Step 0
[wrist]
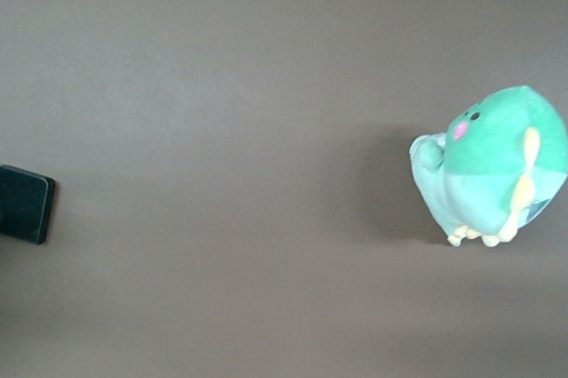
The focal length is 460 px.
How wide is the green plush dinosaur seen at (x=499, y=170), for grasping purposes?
11.0 centimetres.
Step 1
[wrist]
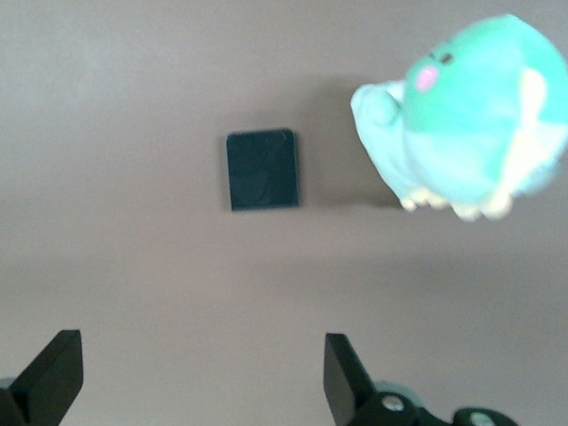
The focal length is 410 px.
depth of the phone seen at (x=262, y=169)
42.9 centimetres.
